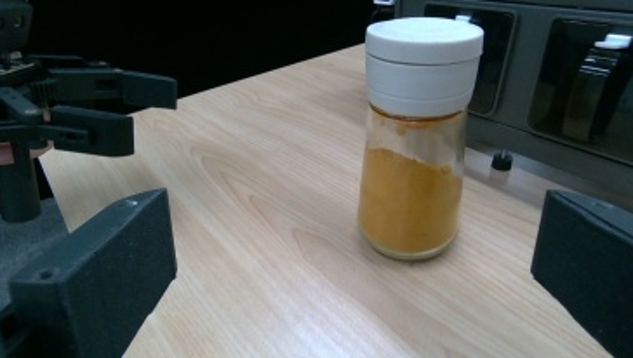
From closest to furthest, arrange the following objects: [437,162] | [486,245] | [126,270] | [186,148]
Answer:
[126,270] → [437,162] → [486,245] → [186,148]

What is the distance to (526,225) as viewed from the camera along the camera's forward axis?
28.8 centimetres

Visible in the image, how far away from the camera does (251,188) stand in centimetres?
35.6

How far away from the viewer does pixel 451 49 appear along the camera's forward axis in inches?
7.49

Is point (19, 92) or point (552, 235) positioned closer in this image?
point (552, 235)

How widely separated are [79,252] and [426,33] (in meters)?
0.19

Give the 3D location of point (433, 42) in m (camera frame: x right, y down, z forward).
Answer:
(0.059, -0.069, 0.188)

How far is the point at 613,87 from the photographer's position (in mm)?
238

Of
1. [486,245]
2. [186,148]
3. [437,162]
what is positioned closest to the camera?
[437,162]

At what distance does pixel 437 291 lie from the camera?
0.785ft

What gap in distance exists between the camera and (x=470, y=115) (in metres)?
0.33

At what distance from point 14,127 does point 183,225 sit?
0.13m

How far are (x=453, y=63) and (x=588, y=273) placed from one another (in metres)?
0.14

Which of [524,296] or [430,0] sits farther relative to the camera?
[430,0]

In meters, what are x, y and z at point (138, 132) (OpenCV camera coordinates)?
(-0.226, -0.059, 0.482)

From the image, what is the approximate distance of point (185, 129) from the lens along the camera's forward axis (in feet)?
1.59

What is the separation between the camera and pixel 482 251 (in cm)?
26.7

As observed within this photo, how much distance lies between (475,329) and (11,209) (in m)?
0.34

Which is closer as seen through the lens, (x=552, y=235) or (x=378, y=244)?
(x=552, y=235)

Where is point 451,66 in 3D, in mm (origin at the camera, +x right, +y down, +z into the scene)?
(70, -58, 195)

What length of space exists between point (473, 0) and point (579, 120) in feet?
0.40

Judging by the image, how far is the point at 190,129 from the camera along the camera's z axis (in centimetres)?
48.3

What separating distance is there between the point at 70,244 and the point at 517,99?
316 millimetres
